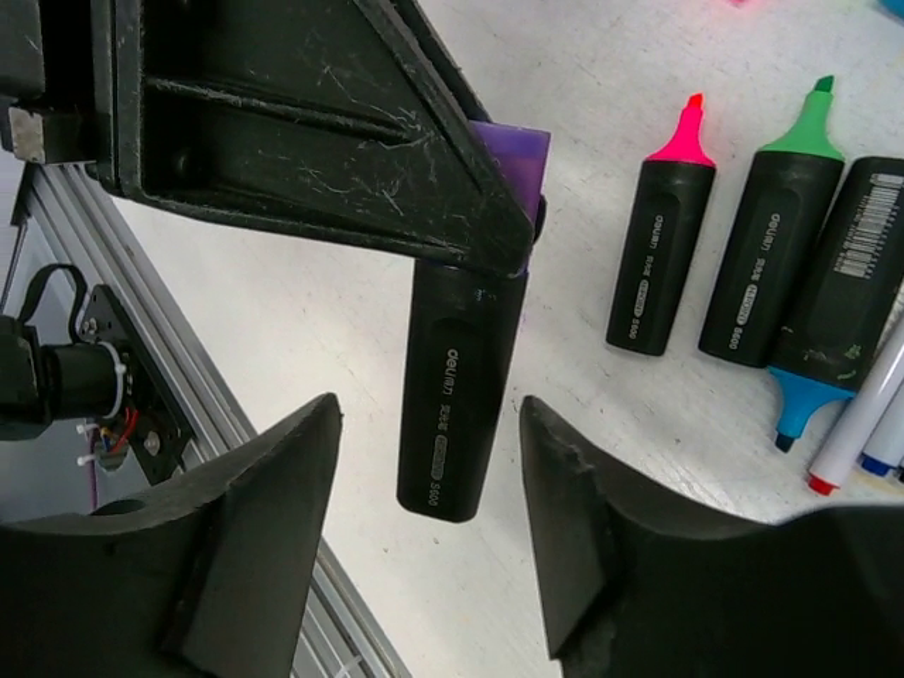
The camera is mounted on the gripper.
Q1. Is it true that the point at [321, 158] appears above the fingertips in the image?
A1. Yes.

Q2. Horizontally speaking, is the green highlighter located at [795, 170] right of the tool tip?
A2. Yes

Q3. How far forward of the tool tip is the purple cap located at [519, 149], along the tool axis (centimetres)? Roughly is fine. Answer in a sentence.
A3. Ignoring sideways offset, the purple cap located at [519, 149] is ahead of the fingertips along the gripper's pointing direction by 2 cm.

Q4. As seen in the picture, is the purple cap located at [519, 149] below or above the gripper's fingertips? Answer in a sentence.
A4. The purple cap located at [519, 149] appears above the gripper's fingertips in the picture.

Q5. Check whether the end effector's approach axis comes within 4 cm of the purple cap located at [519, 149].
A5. No

